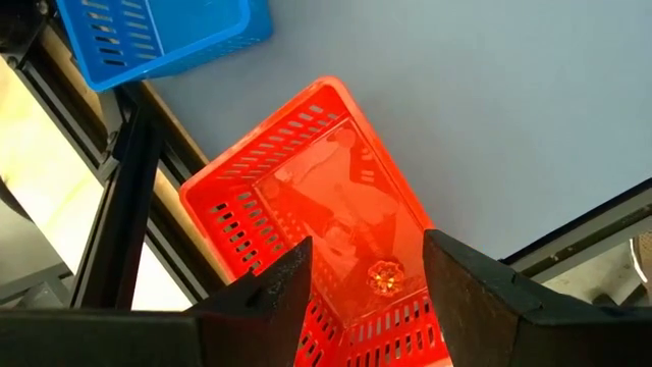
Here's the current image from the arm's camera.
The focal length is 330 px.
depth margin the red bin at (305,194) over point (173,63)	0.039 meters.
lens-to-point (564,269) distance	0.189 meters.
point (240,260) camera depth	0.197 meters.
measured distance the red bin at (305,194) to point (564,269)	0.163 meters.
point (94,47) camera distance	0.199 meters.
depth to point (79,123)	0.263 meters.
